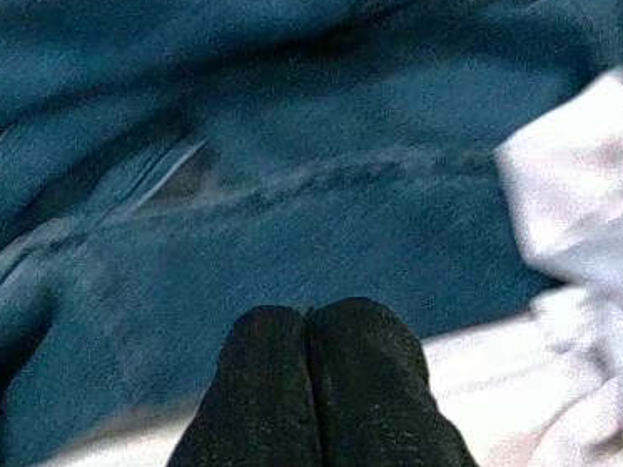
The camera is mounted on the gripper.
**Question:** Pixel [418, 277] is how far from the camera? Answer in a sentence.
**Answer:** Relative to the camera, pixel [418, 277] sits at a depth of 19.6 centimeters.

**Question:** How far is pixel [146, 17] to pixel [182, 74]? Answer in a sentence.
**Answer:** The distance from pixel [146, 17] to pixel [182, 74] is 2.0 centimeters.

**Question:** Give the 3D distance separating pixel [418, 277] and pixel [391, 184]. Answer in a sentence.
**Answer:** The distance from pixel [418, 277] to pixel [391, 184] is 3.1 centimeters.

